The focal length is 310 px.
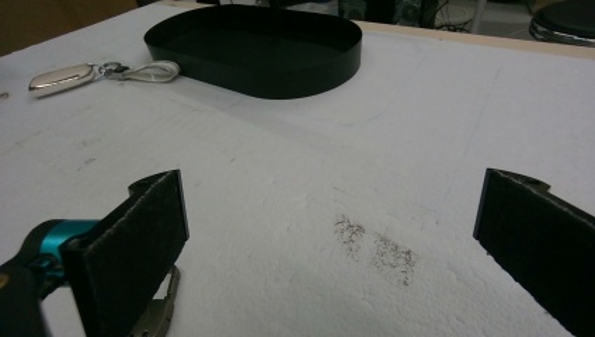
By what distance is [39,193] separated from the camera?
0.760ft

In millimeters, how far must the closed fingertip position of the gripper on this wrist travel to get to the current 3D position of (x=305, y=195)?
91

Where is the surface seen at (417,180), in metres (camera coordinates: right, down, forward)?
(0.080, 0.007, 0.202)

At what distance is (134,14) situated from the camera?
596 millimetres

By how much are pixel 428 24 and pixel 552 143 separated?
175.1cm

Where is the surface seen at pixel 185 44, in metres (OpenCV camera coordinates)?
(-0.157, -0.177, 0.430)

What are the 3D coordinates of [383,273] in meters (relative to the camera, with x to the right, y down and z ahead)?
(0.045, 0.054, 0.157)

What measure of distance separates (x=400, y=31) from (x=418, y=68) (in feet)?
0.381

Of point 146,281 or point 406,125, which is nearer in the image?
point 146,281

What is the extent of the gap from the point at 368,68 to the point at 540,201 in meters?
0.279

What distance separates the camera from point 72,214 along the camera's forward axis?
21.1cm

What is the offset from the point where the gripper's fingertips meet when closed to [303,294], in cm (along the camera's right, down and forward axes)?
(-0.5, 5.5, 4.2)

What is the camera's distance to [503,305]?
14.0 centimetres

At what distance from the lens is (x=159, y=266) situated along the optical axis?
0.077m

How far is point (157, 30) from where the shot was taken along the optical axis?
420 millimetres

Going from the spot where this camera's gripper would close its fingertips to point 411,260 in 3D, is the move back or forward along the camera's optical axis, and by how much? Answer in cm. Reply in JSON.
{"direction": "forward", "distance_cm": 4.9}

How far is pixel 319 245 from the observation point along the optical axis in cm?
17.4

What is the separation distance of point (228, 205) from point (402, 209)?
0.364 feet

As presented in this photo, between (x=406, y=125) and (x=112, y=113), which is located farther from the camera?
(x=112, y=113)

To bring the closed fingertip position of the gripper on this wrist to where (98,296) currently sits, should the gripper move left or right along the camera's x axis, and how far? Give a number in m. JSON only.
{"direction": "left", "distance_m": 0.045}

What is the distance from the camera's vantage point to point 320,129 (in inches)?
9.96

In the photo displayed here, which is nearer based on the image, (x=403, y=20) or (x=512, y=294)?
(x=512, y=294)

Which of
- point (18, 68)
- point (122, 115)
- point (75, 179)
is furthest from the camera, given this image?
point (18, 68)

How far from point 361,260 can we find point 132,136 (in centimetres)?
22.8

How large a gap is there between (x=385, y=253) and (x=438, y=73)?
214mm

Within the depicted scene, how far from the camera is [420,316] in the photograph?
0.460 ft

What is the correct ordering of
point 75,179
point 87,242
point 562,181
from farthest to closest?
point 75,179, point 562,181, point 87,242
